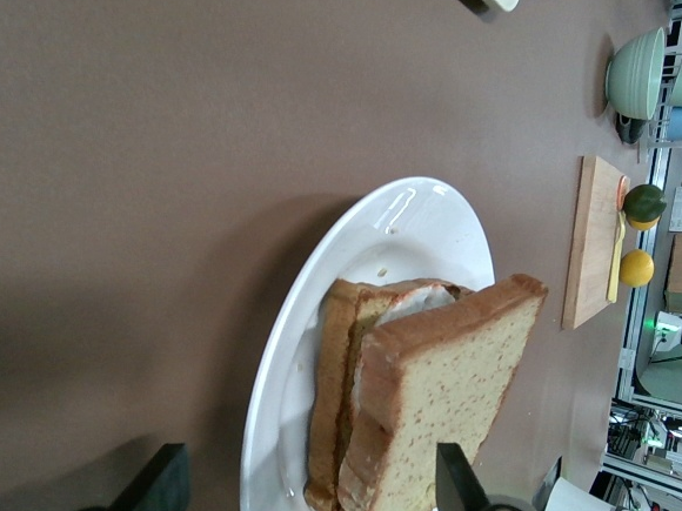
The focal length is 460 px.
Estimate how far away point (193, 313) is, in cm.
16.3
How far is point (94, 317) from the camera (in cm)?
13.7
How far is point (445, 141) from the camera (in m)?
0.295
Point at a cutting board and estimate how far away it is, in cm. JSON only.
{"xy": [594, 228], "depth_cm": 64.3}
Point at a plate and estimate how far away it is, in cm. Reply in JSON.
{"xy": [414, 228], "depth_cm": 23.6}
